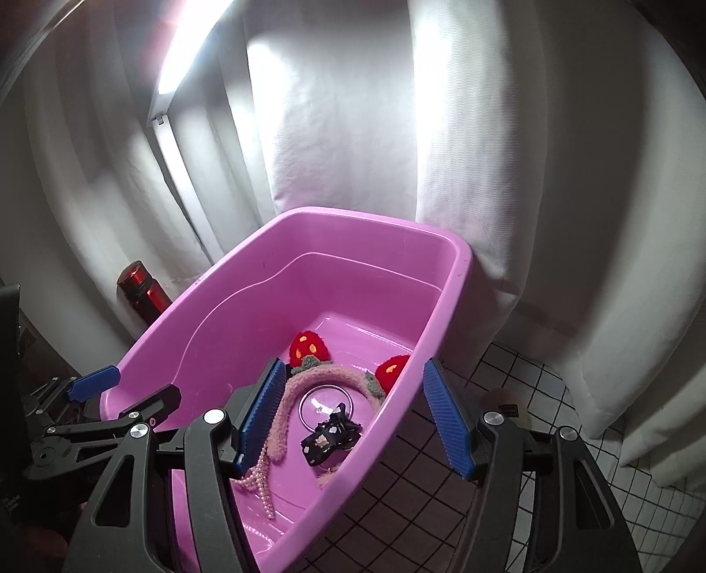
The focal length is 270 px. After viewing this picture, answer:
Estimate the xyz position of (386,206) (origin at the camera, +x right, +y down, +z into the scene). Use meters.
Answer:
(0.043, -0.132, 0.361)

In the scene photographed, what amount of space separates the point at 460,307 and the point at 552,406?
20.3 cm

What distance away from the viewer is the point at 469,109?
5.74 inches

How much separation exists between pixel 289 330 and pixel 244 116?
357 millimetres

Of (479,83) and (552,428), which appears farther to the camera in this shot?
(552,428)

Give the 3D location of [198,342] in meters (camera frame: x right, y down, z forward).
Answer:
(-0.184, 0.049, 0.278)

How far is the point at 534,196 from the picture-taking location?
0.557ft

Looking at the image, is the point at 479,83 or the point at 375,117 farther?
the point at 375,117

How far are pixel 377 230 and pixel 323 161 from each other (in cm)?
11.5

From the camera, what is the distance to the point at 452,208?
23.2 centimetres

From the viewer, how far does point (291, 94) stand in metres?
0.233

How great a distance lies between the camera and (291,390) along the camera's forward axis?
1.116 ft

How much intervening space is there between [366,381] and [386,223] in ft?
0.618

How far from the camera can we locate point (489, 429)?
0.224 feet

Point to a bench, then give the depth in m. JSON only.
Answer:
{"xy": [505, 401], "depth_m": 0.265}

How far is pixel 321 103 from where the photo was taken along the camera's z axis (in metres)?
0.252

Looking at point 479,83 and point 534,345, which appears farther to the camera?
point 534,345

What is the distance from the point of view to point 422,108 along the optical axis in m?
0.199
